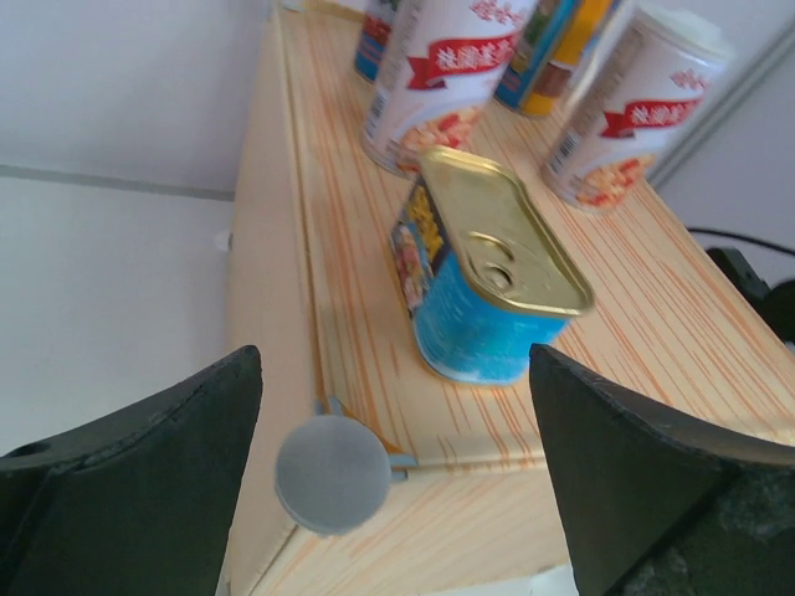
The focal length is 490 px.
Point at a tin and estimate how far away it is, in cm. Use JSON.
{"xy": [492, 286], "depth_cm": 16.2}
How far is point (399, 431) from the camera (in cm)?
16.7
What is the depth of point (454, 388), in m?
0.190
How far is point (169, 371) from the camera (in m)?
0.472
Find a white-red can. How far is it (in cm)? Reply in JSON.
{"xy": [449, 55], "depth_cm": 24.1}
